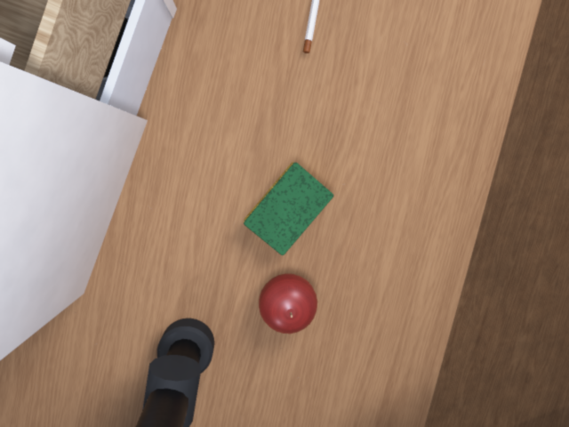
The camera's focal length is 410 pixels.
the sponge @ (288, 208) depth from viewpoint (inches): 19.7
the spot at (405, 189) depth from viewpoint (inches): 21.4
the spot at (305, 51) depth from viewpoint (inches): 19.8
